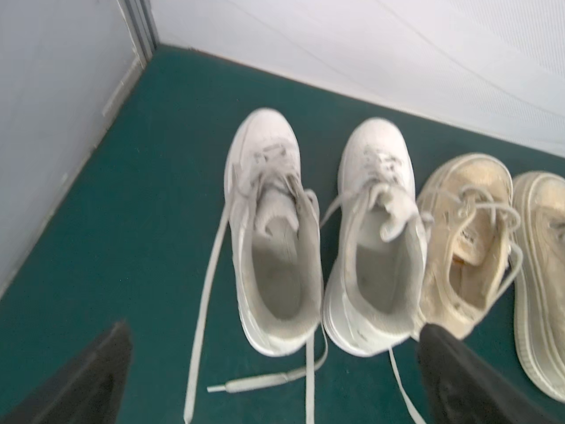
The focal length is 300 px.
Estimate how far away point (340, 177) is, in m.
0.389
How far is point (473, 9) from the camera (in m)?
0.341
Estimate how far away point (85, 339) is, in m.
0.311
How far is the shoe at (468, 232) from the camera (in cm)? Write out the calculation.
True size ≈ 20.2 cm
Opposite edges: (466, 154), (472, 329)
Apparent size = sqrt((472 - 466)^2 + (329 - 154)^2) = 175 px
Depth = focal length * true size / apparent size = 300 * 20.2 / 175 = 34.6 cm
